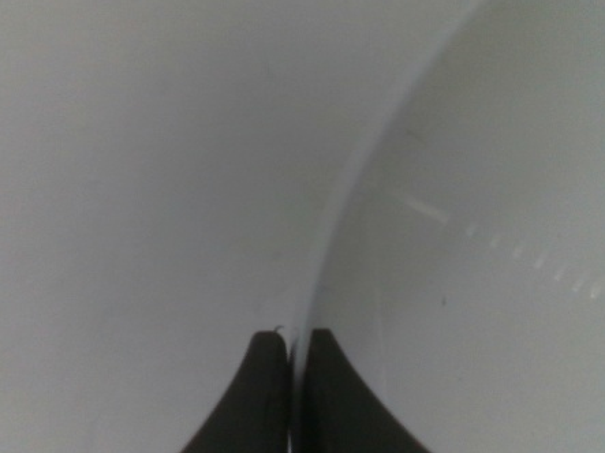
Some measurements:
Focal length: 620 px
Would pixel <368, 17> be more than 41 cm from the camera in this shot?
no
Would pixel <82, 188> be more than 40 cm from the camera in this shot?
no
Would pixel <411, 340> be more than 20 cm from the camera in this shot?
no
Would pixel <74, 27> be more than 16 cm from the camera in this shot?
yes
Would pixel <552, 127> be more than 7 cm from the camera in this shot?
yes
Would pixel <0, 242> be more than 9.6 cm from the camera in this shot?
yes
